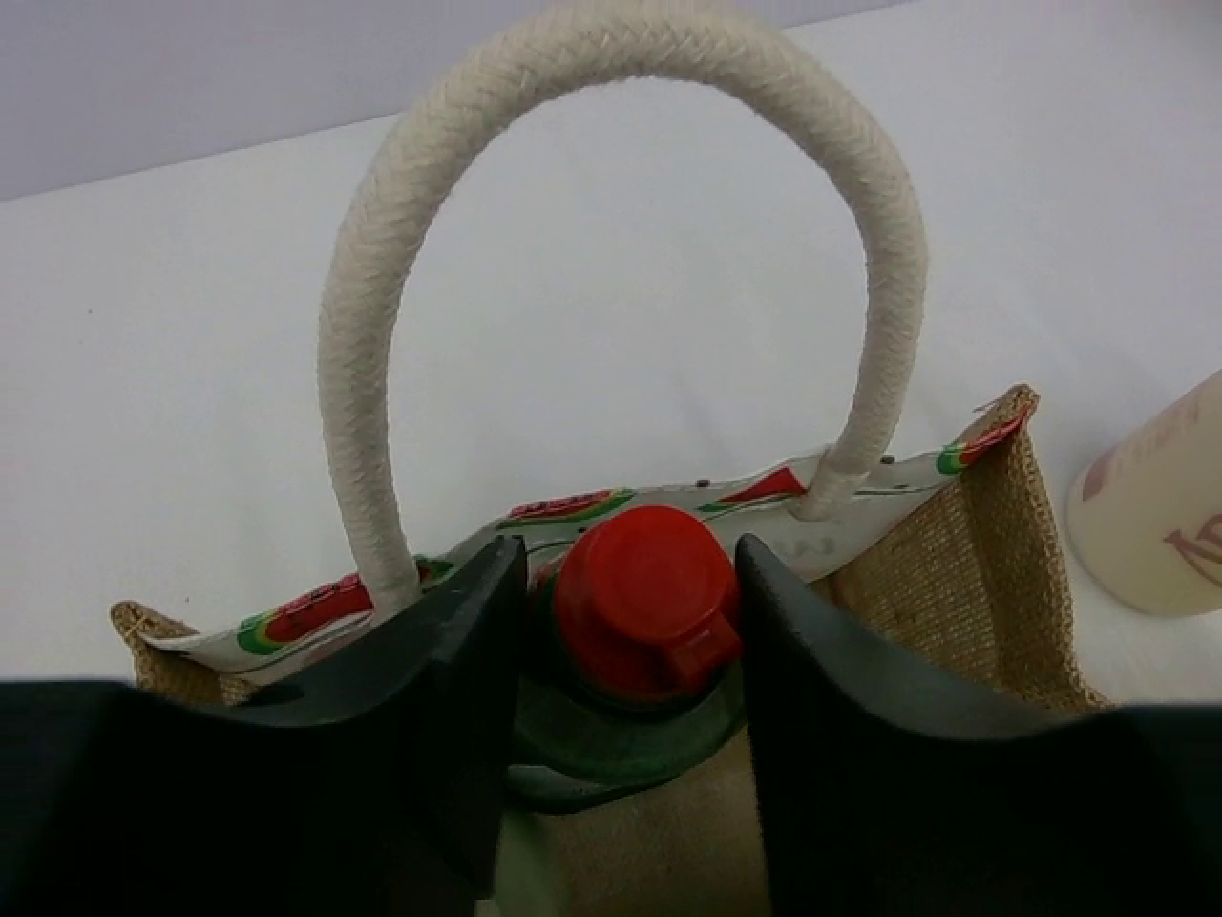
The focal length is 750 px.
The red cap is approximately three centimetres in width.
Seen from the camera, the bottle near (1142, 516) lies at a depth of twenty-nine centimetres.
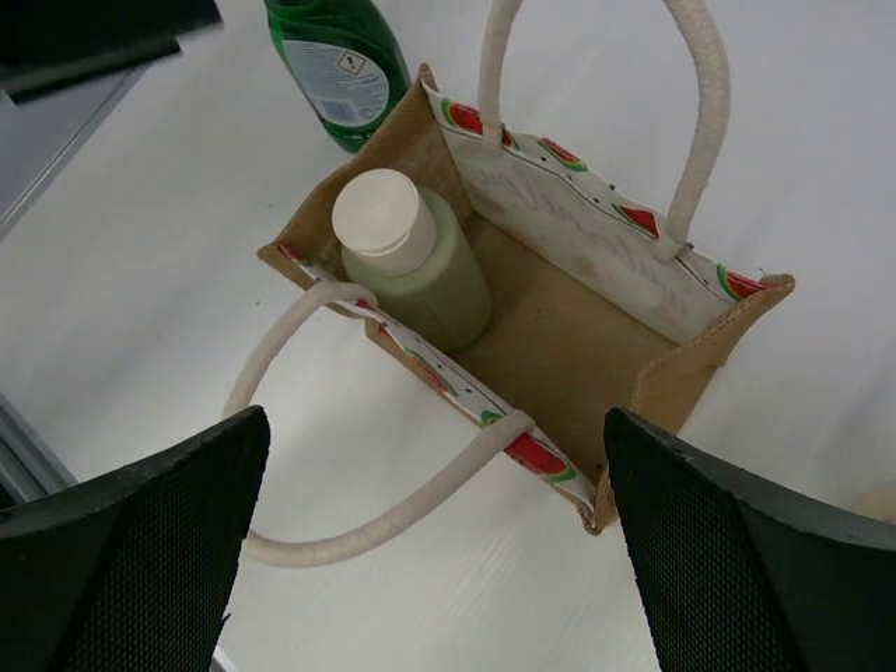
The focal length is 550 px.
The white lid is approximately six centimetres in width.
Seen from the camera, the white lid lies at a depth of twenty-eight centimetres.
